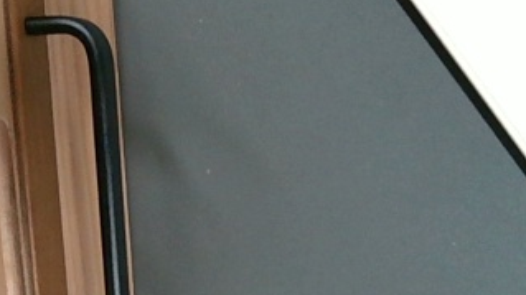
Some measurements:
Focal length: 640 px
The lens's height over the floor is 36.7 cm.
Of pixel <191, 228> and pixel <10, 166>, pixel <191, 228> is lower.
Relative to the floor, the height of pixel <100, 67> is 13.7 cm.
